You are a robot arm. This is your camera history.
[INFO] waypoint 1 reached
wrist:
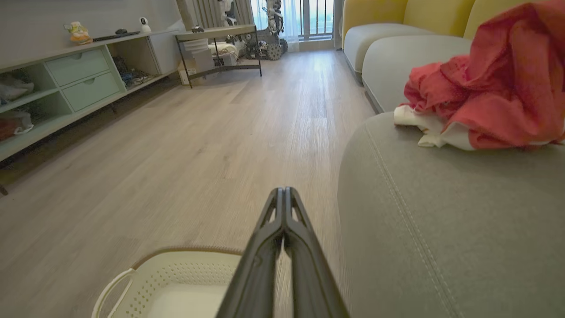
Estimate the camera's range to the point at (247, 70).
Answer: 2.64 metres
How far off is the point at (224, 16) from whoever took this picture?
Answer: 2.96 metres
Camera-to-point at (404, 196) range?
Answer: 0.28 metres
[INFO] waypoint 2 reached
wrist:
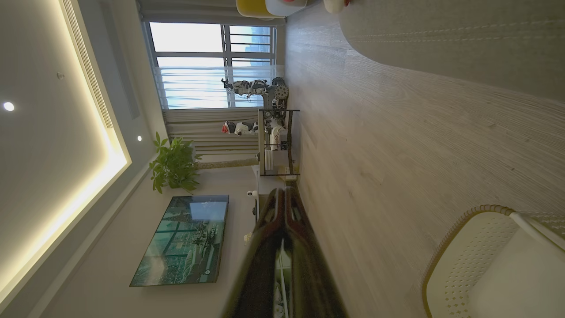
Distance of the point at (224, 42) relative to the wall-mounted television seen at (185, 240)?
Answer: 3.02 metres
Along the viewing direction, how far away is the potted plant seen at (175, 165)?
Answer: 3.45 metres
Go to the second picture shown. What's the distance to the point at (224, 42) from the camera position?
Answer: 3.56 metres
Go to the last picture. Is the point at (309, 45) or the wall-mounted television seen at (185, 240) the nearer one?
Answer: the point at (309, 45)
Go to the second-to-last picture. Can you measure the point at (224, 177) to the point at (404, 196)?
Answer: 0.76 metres
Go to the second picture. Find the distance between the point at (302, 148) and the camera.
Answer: 2.38 metres
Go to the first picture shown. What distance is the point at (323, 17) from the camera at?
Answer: 3.36 metres
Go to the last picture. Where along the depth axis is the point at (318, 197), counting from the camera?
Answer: 1.84 metres
